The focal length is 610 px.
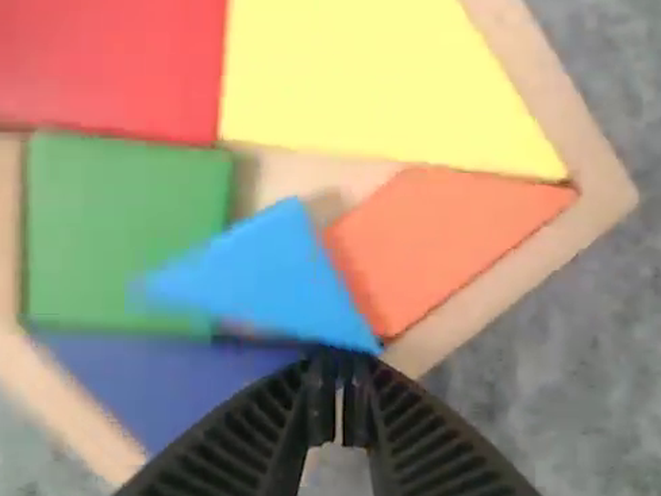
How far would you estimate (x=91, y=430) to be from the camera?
5.28 inches

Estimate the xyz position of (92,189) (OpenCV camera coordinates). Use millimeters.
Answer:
(-46, -11, 121)

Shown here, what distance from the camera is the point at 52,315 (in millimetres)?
125

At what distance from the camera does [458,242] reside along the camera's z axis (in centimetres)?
13.1

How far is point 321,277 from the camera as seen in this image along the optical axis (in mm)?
126

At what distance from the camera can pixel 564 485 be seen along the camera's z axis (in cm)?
15.1

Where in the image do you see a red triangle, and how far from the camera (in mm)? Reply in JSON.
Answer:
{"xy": [80, 27], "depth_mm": 115}

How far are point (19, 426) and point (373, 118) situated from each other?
0.332 feet

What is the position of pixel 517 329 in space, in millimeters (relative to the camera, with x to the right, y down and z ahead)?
(44, 19, 142)

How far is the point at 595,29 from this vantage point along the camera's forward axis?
130mm

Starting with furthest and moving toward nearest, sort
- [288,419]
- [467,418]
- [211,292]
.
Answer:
[467,418]
[211,292]
[288,419]

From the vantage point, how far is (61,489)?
0.140m

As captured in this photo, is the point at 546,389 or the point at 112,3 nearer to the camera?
the point at 112,3

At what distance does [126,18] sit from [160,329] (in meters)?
0.060

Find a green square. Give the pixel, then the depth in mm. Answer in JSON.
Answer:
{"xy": [126, 223], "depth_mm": 123}

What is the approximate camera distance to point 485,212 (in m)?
0.130

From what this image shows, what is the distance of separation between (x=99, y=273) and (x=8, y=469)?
5.3 cm

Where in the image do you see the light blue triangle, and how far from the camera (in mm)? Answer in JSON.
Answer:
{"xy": [269, 277], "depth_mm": 125}

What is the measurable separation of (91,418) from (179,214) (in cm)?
4.9

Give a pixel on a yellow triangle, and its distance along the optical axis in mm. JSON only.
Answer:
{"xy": [362, 56], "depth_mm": 121}

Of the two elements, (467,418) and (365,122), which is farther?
(467,418)
